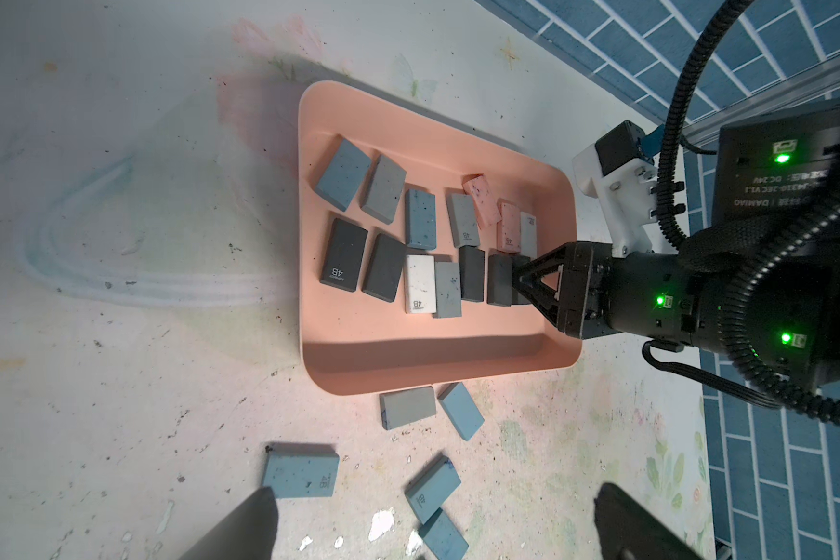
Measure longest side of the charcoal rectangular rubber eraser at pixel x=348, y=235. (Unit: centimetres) 4.5 cm
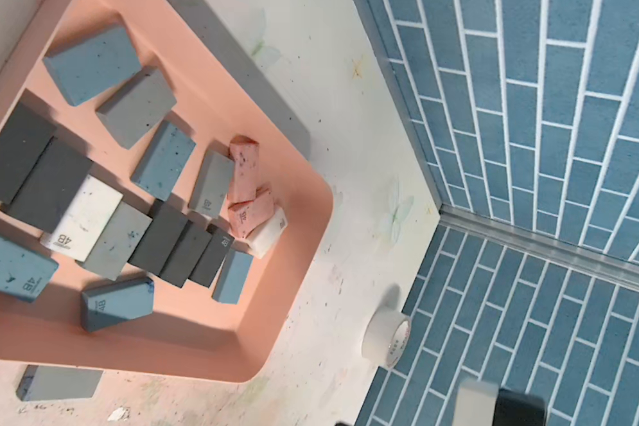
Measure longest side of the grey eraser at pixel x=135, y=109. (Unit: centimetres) 4.5 cm
